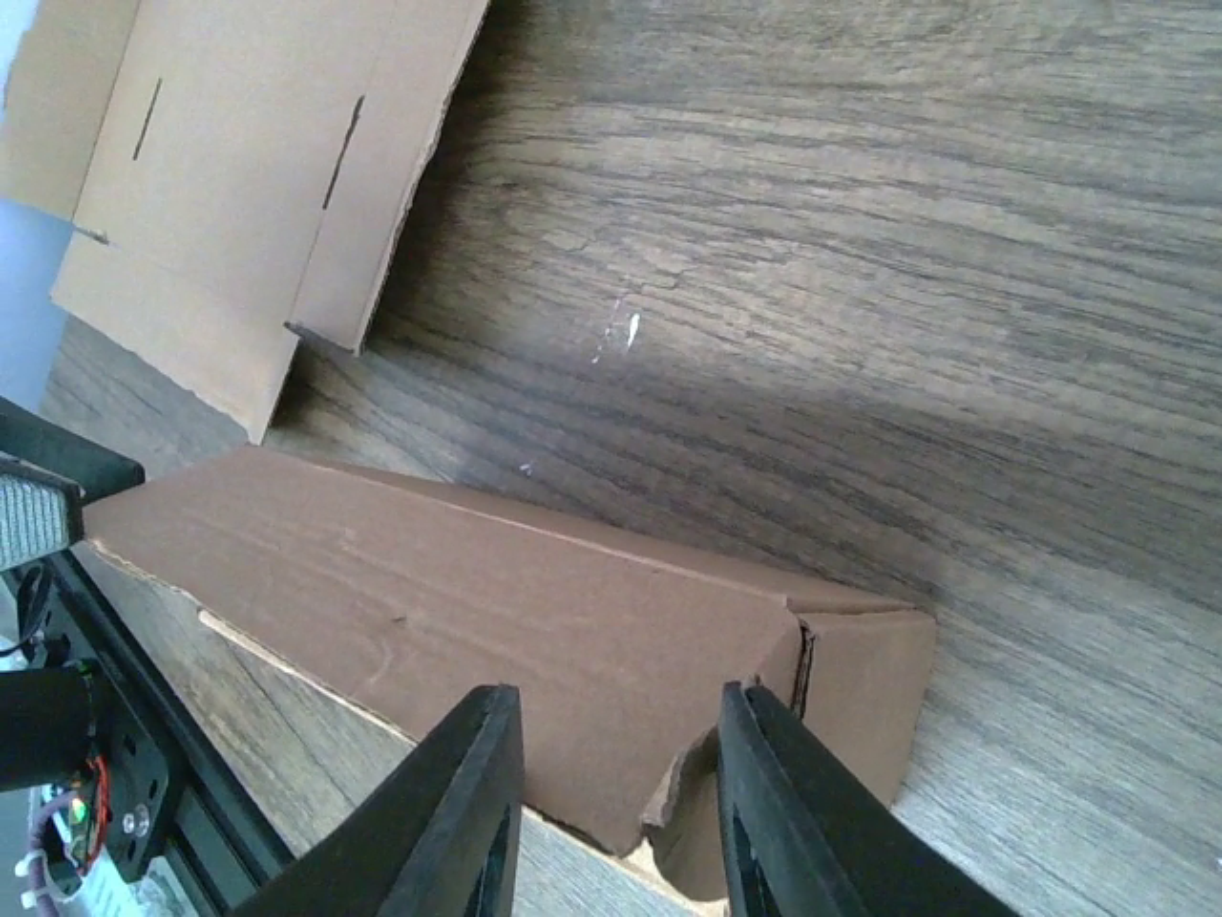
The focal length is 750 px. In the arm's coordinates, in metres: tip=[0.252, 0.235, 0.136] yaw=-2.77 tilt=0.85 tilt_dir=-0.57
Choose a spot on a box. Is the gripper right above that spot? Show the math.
Box: at (396, 591)
Going straight down, the gripper lands at: (651, 721)
Error right in the image ≈ -0.059 m
Error up in the image ≈ 0.019 m
Image right, in the arm's axes = (cos(yaw), sin(yaw)) = (cos(-2.77), sin(-2.77)) = (-0.932, -0.363)
Image up, in the arm's axes = (-sin(yaw), cos(yaw)) = (0.363, -0.932)
Move = error right × image right + error up × image up = -0.059 × (-0.932, -0.363) + 0.019 × (0.363, -0.932) = (0.062, 0.004) m
New position = tip + move = (0.252, 0.235) + (0.062, 0.004) = (0.314, 0.239) m
Distance to move = √(0.062² + 0.004²) = 0.062 m
Lined up (within 0.02 m)? 0.062 ≥ 0.02, so no
